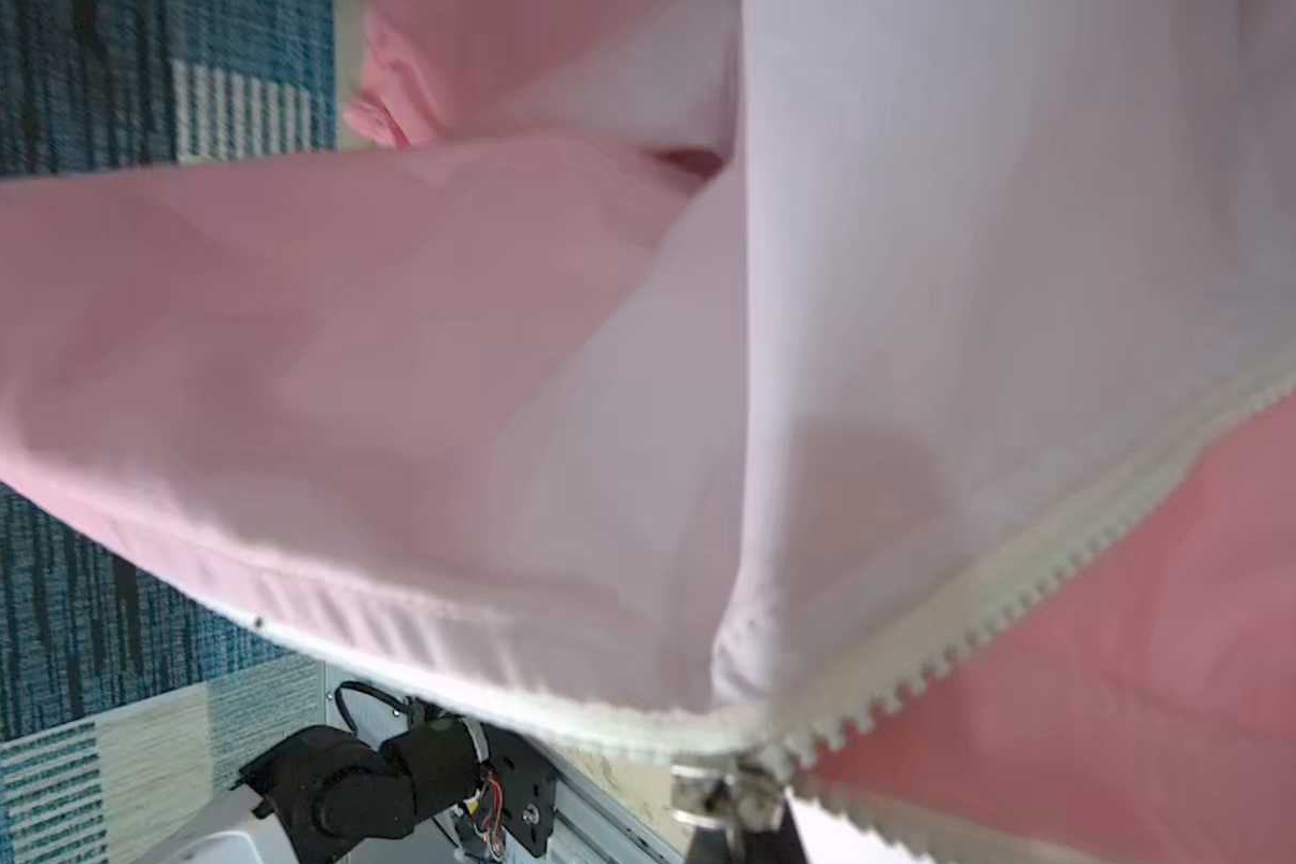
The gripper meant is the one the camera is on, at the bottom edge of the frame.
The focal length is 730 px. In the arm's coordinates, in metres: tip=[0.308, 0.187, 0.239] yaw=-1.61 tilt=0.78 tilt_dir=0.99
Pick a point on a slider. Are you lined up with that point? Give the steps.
Slider: pixel (731, 790)
Going straight down, the gripper lands at: (1134, 533)
Offset right in the picture ≈ 0.003 m
Offset up in the picture ≈ 0.010 m (measured parallel to the ground, though from here the point appears below the landing spot)
Picture right, in the arm's axes = (cos(yaw), sin(yaw)) = (cos(-1.61), sin(-1.61)) = (-0.039, -0.999)
Picture up, in the arm's axes = (-sin(yaw), cos(yaw)) = (0.999, -0.039)
Move = offset right × picture right + offset up × picture up = 0.003 × (-0.039, -0.999) + 0.010 × (0.999, -0.039) = (0.010, -0.003) m
New position = tip + move = (0.308, 0.187) + (0.010, -0.003) = (0.318, 0.184) m
Distance to move = √(0.010² + (-0.003)²) = 0.010 m
Lined up (within 0.02 m)? 0.010 < 0.02, so yes
